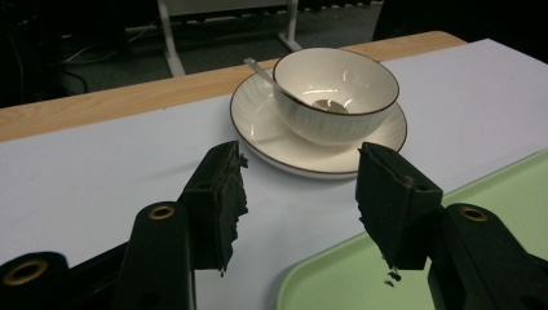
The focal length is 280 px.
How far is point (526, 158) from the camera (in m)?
0.30
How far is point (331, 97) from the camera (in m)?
0.30
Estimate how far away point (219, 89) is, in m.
0.39
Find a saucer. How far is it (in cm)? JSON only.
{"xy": [313, 160], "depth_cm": 27.2}
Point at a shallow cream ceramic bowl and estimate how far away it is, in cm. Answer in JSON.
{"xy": [334, 74], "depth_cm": 29.5}
